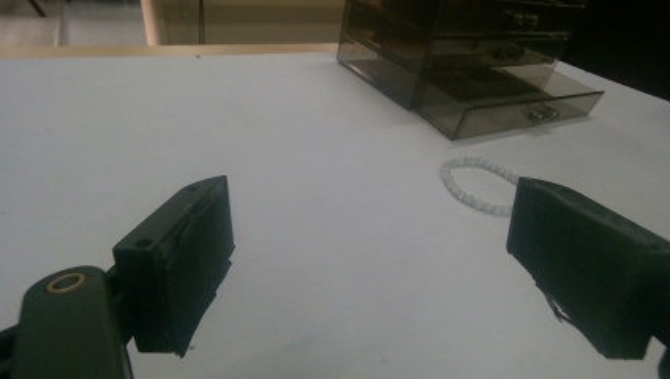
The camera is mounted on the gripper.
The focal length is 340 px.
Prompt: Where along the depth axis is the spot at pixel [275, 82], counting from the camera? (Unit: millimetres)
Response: Somewhere near 336 millimetres.

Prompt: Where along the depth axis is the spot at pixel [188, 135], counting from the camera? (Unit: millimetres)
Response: Somewhere near 237 millimetres.

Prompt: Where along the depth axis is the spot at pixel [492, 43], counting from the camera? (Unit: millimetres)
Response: Somewhere near 330 millimetres.

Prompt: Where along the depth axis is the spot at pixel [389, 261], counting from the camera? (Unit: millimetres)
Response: Somewhere near 172 millimetres.

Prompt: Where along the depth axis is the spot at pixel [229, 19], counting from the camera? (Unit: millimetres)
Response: Somewhere near 1362 millimetres.

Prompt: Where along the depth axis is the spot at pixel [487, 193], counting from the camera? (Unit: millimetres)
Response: Somewhere near 235 millimetres.

